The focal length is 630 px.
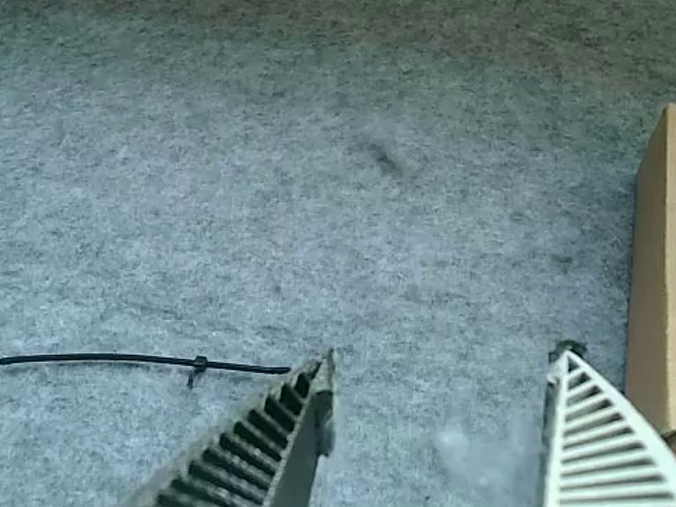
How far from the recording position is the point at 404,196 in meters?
0.286

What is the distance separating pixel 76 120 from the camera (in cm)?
31.7

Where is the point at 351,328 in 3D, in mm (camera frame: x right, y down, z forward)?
(5, 30, 246)

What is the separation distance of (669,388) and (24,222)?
0.259 metres

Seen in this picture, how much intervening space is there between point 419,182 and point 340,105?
0.064 m

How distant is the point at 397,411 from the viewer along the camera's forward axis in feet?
0.739

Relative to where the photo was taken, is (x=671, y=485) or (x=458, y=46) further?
(x=458, y=46)

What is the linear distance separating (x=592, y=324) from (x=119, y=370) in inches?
7.20

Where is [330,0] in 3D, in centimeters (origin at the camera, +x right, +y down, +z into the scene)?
(-0.4, -14.7, 37.5)

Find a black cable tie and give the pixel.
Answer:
(144, 358)

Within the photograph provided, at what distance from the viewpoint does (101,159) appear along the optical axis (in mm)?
302

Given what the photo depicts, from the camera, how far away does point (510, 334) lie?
244 millimetres

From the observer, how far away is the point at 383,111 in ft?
1.051

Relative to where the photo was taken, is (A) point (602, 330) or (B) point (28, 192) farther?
(B) point (28, 192)

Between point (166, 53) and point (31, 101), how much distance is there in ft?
0.239

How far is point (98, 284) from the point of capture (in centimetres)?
26.0

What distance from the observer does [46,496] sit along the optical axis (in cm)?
21.0

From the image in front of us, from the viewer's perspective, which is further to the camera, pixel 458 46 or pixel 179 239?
pixel 458 46
